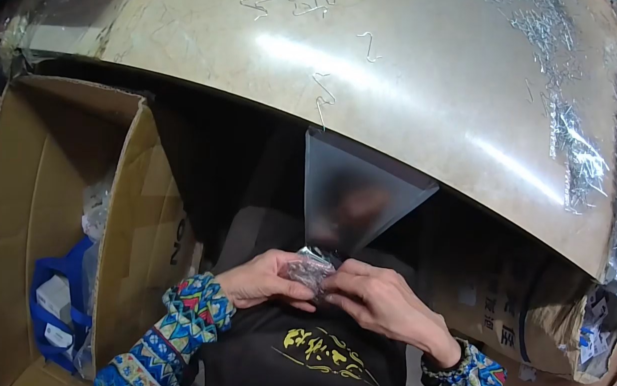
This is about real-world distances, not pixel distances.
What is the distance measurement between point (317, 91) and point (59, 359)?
2.484 feet

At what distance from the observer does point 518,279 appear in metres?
0.58

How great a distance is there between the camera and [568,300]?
0.44 metres

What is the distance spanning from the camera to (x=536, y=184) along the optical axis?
30.5cm

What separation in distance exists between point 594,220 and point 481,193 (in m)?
0.25

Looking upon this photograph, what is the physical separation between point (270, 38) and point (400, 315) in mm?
315

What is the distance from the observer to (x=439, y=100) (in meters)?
0.30

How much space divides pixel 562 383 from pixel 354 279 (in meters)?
0.82

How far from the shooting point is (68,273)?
446 millimetres

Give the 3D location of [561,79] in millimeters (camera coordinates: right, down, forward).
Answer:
(354, -184, 310)

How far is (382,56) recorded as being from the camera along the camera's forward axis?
29.1 cm

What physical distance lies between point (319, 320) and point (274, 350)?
8.6cm

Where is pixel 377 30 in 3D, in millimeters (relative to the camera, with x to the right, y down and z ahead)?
(69, -177, 291)

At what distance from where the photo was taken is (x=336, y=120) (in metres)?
0.29

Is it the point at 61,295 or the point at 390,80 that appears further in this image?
the point at 61,295

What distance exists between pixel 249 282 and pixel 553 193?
1.348ft

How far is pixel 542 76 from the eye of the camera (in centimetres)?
30.7

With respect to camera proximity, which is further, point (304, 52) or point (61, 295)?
point (61, 295)

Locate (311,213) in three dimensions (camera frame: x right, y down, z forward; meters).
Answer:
(0.003, 0.024, 0.367)

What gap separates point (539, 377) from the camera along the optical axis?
1.950 ft
